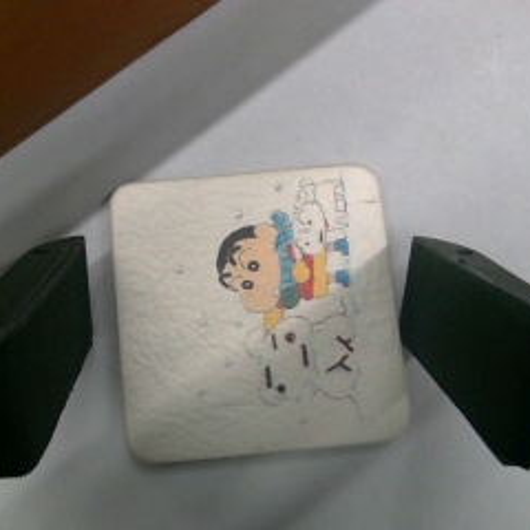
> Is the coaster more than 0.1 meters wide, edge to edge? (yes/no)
No
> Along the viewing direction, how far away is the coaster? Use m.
~0.097 meters
